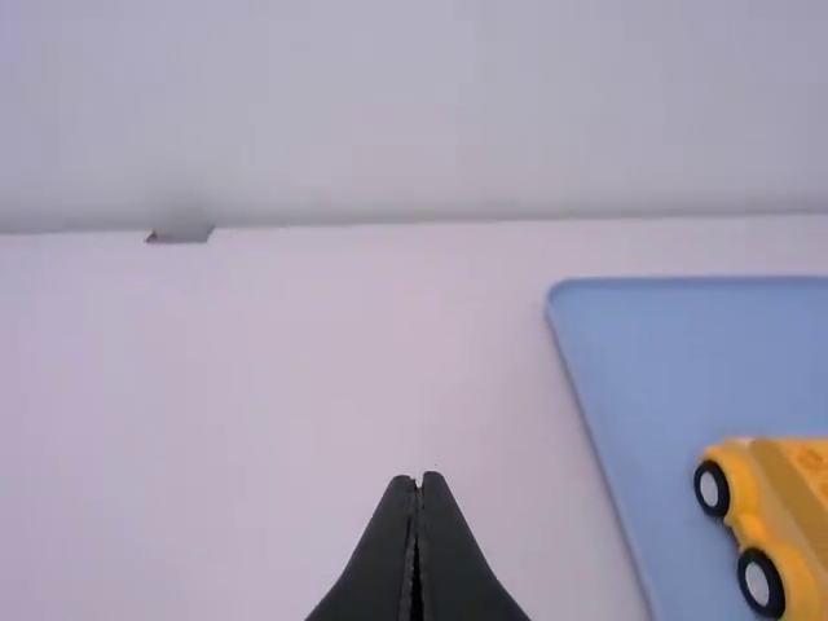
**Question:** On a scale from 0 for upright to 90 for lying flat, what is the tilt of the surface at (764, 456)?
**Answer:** 20°

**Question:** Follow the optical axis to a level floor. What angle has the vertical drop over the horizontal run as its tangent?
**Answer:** 36°

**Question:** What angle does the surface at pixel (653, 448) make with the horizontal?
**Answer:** 1°

